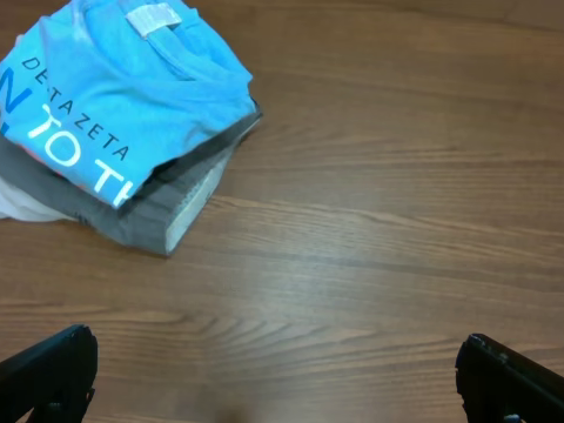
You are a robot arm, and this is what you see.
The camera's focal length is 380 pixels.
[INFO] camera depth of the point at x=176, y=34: 385 millimeters.
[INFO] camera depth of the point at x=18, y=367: 69 millimeters.
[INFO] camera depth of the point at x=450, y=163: 583 millimeters.
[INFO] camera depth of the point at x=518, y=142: 607 millimeters.
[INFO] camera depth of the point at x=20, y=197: 448 millimeters.
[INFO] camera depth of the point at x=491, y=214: 568 millimeters.
